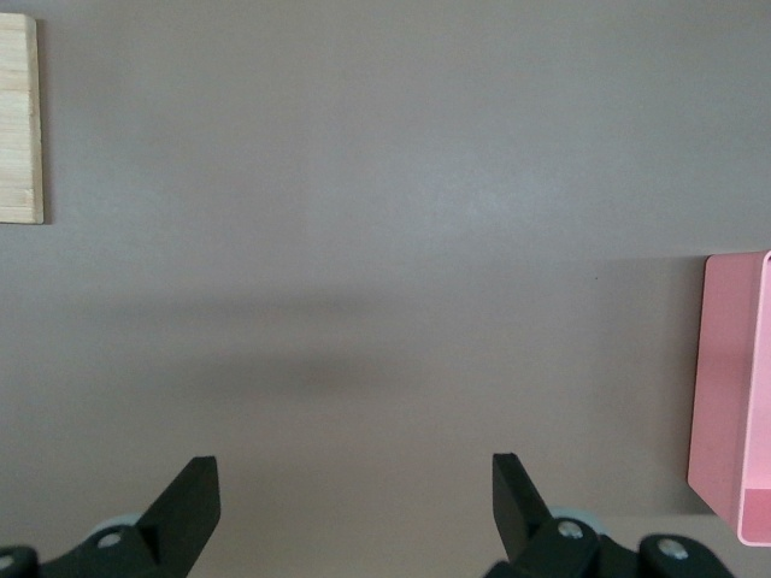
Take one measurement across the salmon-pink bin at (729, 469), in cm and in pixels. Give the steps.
Real span ≈ 29.9 cm
Edge pixels: (729, 254), (729, 524)
Apparent span = 524 − 254 = 270 px
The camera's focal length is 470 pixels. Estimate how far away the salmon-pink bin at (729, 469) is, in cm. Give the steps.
Depth = focal length × real span ÷ apparent span = 470 × 29.9 ÷ 270 = 52.0 cm
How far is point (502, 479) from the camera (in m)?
0.134
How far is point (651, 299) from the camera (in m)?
0.571
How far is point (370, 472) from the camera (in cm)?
59.6
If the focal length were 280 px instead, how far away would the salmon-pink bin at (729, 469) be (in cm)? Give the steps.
Depth = focal length × real span ÷ apparent span = 280 × 29.9 ÷ 270 = 31.0 cm
